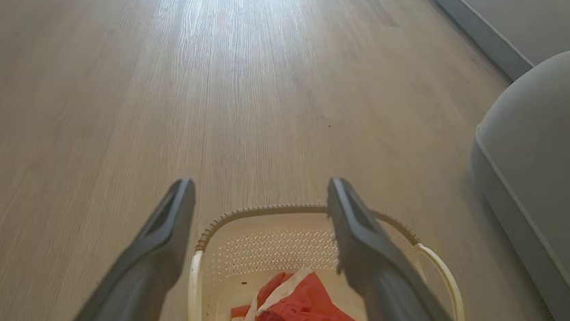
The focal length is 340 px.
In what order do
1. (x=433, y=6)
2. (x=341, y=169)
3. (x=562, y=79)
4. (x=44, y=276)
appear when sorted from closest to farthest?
(x=44, y=276)
(x=562, y=79)
(x=341, y=169)
(x=433, y=6)

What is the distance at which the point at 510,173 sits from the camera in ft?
2.018

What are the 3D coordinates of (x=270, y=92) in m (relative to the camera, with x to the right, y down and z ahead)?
(-0.039, -0.176, 0.861)

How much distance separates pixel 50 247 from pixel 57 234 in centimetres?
2.2

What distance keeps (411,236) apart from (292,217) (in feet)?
0.523

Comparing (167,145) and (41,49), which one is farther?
(41,49)

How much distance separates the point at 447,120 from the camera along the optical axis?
36.89 inches

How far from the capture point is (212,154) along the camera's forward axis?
0.685 meters

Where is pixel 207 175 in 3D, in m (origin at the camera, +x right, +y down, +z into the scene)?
(-0.153, 0.028, 0.649)

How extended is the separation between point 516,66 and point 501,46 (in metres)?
0.094

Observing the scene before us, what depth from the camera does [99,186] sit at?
584 millimetres

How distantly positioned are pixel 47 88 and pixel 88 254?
437 millimetres

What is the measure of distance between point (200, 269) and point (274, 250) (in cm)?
13.1

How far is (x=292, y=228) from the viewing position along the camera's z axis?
1.505 ft

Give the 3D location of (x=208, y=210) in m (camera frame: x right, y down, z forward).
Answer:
(-0.138, 0.089, 0.598)

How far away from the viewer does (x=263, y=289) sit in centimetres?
48.3

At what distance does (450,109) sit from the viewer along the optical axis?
979mm

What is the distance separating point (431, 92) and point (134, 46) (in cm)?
87.0

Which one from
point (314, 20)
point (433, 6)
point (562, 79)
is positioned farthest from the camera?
point (433, 6)

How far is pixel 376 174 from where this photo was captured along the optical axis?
741 millimetres

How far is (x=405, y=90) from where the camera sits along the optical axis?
1005mm

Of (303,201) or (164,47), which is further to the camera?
(164,47)

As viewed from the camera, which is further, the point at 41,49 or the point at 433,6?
the point at 433,6
